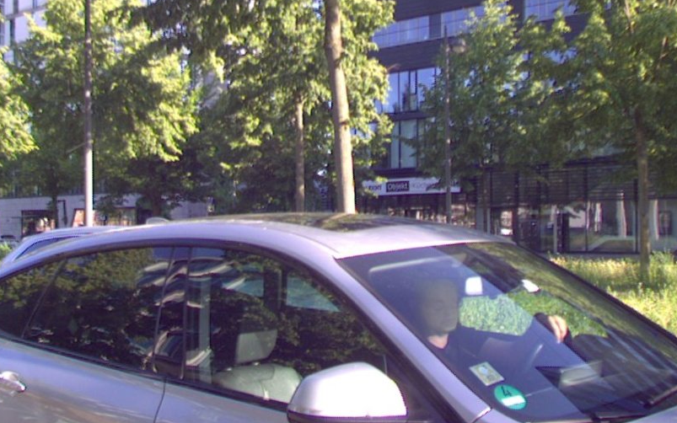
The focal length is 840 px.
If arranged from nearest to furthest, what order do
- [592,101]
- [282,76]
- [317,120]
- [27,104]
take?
[592,101] → [282,76] → [317,120] → [27,104]

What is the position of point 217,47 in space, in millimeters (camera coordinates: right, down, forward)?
(-1705, -2242, 11739)

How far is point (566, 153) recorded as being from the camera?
66.7 ft

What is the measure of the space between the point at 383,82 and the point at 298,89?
3.90 metres

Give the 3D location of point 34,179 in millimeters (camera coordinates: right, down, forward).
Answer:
(-19727, -1966, 53045)

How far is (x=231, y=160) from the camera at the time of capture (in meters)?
39.8

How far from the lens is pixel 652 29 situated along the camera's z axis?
1796cm

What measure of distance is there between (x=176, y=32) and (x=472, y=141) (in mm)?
21437

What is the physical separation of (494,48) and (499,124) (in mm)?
3402

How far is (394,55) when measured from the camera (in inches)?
2072

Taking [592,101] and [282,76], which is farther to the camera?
[282,76]

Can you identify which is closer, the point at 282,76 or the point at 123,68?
the point at 282,76

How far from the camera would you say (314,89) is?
82.3 feet

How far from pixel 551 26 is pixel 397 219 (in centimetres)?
1747

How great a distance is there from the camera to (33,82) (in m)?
31.2

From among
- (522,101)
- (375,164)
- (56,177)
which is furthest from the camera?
(56,177)

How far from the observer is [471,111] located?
108ft

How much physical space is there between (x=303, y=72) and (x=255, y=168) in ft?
45.9

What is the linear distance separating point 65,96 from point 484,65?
52.2 feet

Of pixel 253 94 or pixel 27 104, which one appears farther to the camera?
pixel 27 104

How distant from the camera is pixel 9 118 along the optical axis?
4024cm

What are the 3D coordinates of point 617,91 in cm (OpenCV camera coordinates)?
(604, -254, 1888)

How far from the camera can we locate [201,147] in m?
44.7
